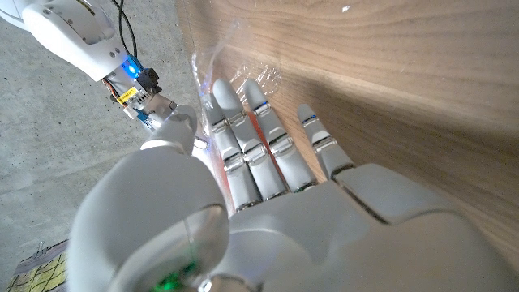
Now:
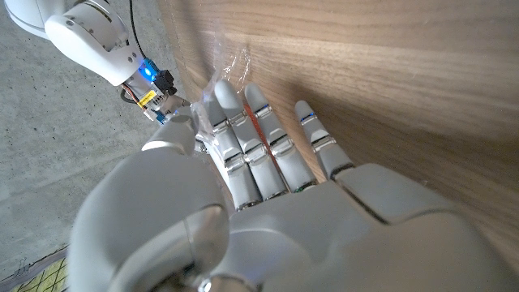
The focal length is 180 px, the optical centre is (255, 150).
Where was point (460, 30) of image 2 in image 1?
[425, 78]
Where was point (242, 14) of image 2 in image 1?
[259, 35]
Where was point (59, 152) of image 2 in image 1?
[79, 145]
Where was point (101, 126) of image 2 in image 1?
[118, 122]
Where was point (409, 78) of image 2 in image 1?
[391, 107]
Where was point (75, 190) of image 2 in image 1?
[90, 181]
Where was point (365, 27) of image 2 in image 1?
[359, 64]
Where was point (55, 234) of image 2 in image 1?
[70, 222]
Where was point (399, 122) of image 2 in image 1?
[384, 141]
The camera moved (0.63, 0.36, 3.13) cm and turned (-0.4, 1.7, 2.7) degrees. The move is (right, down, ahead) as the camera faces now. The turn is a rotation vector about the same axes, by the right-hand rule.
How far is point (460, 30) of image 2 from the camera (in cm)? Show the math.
In image 1: (425, 78)
Lens distortion: small, but non-square pixels can throw off triangulation
Estimated depth: about 8.0 cm
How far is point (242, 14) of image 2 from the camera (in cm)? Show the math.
In image 1: (259, 35)
Lens distortion: small, but non-square pixels can throw off triangulation
Estimated depth: about 22.3 cm
